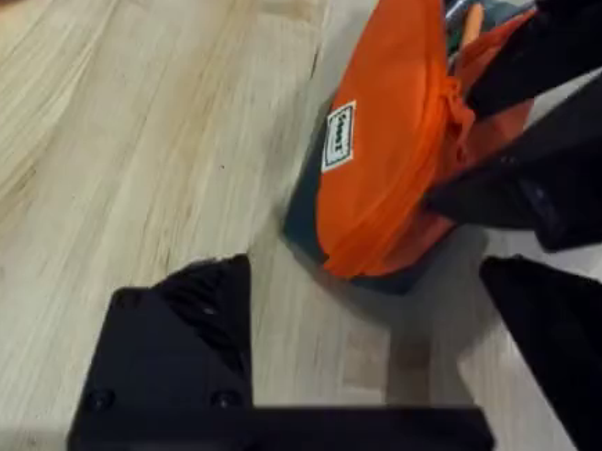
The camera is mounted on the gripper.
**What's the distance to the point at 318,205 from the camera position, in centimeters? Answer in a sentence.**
The point at 318,205 sits 26.0 centimetres from the camera.

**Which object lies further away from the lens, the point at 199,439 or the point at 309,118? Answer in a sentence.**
Between the point at 199,439 and the point at 309,118, the more distant from the lens is the point at 309,118.

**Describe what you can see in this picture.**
An open orange zip pouch with a dark base and a small white label sits on a light wooden surface, with black gripper parts around the edges of the view.

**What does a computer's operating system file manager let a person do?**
Browse, move and organise files

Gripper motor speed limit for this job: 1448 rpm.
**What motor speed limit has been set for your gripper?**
The limit is 1448 rpm.

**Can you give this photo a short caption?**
An orange zippered pouch on a pale wooden tabletop, seen from a robot's gripper.

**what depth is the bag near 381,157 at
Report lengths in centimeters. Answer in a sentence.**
The bag near 381,157 sits 23.8 centimetres from the camera.

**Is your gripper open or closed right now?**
It is open.

